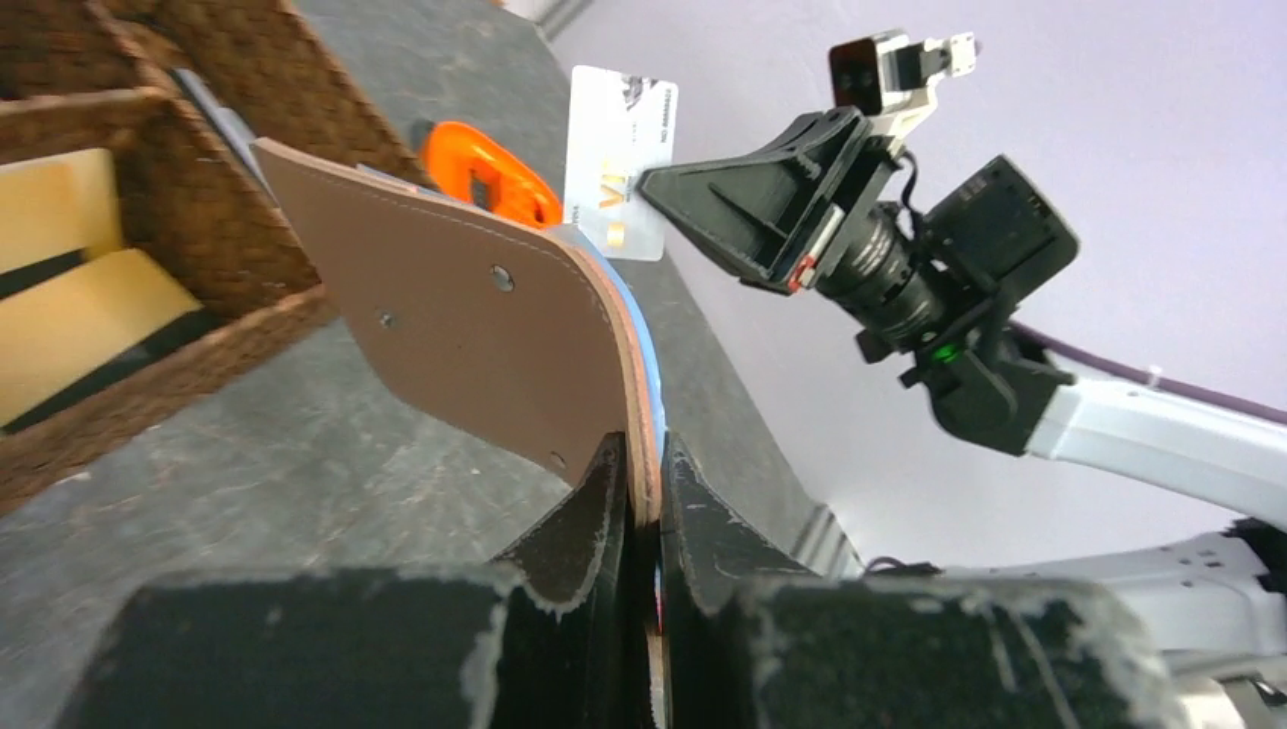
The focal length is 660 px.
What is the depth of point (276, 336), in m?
0.284
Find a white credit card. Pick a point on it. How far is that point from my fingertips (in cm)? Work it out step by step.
Where the fingertips would meet: pixel (645, 448), depth ~ 14.9 cm
White credit card: pixel (623, 105), depth ~ 30.6 cm
Ahead = object depth - fingertip depth = 30.6 - 14.9 = 15.7 cm
Right of the fingertips ~ -1.3 cm
Down from the fingertips ~ -14.0 cm
Total distance = sqrt(ahead**2 + right**2 + down**2) = sqrt(15.7**2 + (-1.3)**2 + (-14.0)**2) = 21.1 cm
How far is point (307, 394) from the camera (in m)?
0.329
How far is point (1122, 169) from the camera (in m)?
0.636
